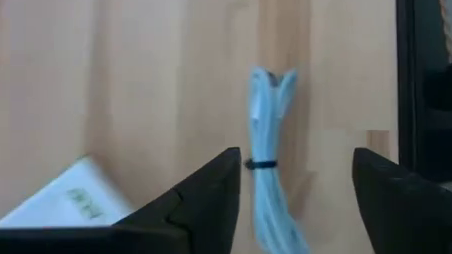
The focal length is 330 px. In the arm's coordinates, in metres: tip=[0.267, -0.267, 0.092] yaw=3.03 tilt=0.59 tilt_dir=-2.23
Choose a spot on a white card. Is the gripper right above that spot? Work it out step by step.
White card: at (60, 207)
Going straight down, the gripper lands at: (240, 158)
Gap right in the image ~ -0.087 m
Gap up in the image ~ -0.022 m
Image right, in the arm's axes = (cos(yaw), sin(yaw)) = (cos(3.03), sin(3.03)) = (-0.994, 0.111)
Image up, in the arm's axes = (-sin(yaw), cos(yaw)) = (-0.111, -0.994)
Move = gap right * image right + gap up * image up = -0.087 * (-0.994, 0.111) + (-0.022) * (-0.111, -0.994) = (0.089, 0.012) m
Goal = tip + move = (0.267, -0.267) + (0.089, 0.012) = (0.356, -0.255) m
Distance to move = sqrt(0.089**2 + 0.012**2) = 0.090 m
Lined up (within 0.02 m)? 0.090 >= 0.02, so no
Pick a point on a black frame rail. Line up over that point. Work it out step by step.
Black frame rail: at (411, 72)
Going straight down, the gripper lands at: (240, 158)
Gap right in the image ~ 0.114 m
Gap up in the image ~ 0.056 m
Image right, in the arm's axes = (cos(yaw), sin(yaw)) = (cos(3.03), sin(3.03)) = (-0.994, 0.111)
Image up, in the arm's axes = (-sin(yaw), cos(yaw)) = (-0.111, -0.994)
Move = gap right * image right + gap up * image up = 0.114 * (-0.994, 0.111) + 0.056 * (-0.111, -0.994) = (-0.120, -0.043) m
Goal = tip + move = (0.267, -0.267) + (-0.120, -0.043) = (0.147, -0.310) m
Distance to move = sqrt((-0.120)**2 + (-0.043)**2) = 0.127 m
Already lined up (within 0.02 m)? 0.127 >= 0.02, so no
